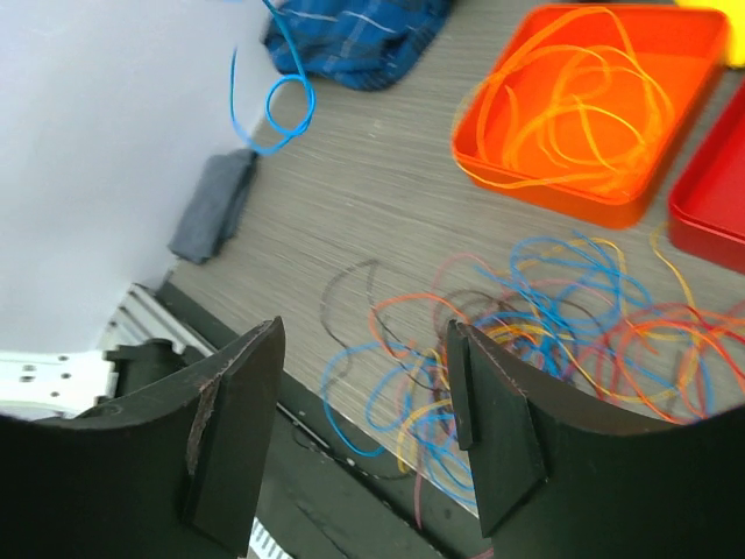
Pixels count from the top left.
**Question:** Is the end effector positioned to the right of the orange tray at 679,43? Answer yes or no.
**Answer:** no

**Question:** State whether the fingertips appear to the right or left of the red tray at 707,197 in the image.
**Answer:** left

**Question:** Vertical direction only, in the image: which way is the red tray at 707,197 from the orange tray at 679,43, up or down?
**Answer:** down

